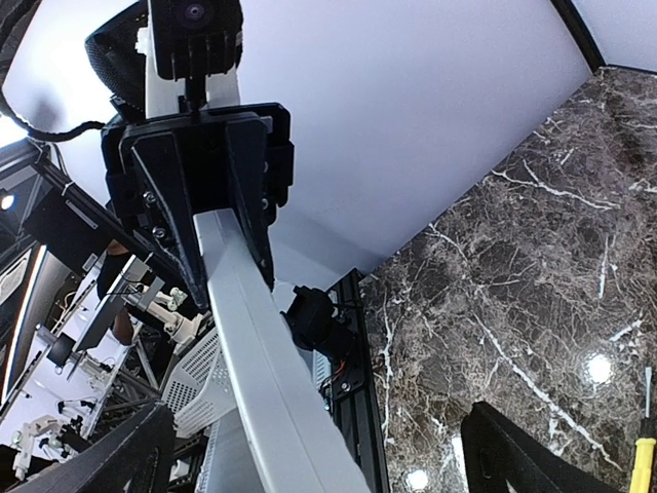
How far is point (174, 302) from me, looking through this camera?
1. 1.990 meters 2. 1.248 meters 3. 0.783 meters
2
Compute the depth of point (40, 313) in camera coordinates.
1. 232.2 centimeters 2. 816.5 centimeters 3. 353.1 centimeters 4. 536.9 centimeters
3
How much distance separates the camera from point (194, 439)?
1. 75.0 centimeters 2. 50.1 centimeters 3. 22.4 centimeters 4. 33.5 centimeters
1
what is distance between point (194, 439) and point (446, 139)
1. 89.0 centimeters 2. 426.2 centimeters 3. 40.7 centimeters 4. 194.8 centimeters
1
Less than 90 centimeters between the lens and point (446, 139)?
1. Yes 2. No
1
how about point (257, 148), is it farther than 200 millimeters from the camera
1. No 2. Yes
1
